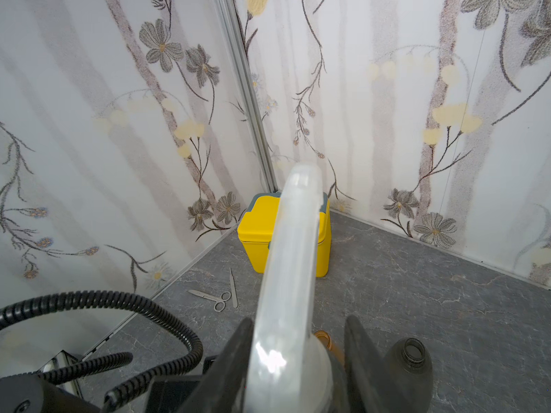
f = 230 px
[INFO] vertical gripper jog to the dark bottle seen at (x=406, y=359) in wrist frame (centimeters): down: 23
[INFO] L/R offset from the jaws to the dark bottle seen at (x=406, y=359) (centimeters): right: 15
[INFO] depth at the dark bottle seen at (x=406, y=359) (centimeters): 32
